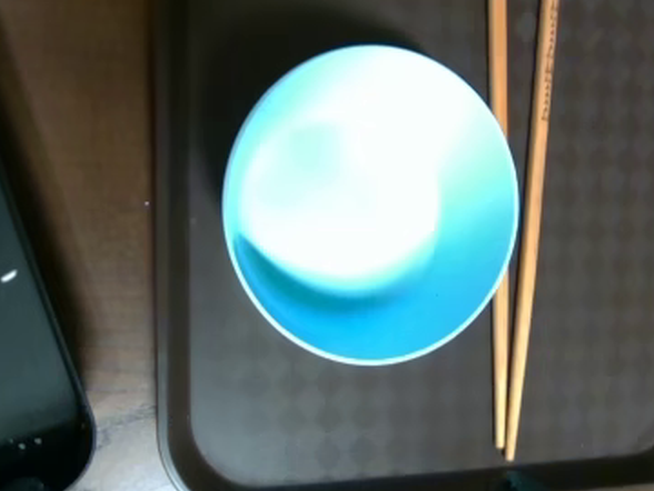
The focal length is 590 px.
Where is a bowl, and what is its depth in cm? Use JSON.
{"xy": [371, 184], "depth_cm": 26.8}
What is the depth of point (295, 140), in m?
0.257
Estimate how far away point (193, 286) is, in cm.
25.8
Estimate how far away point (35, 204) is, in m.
0.244
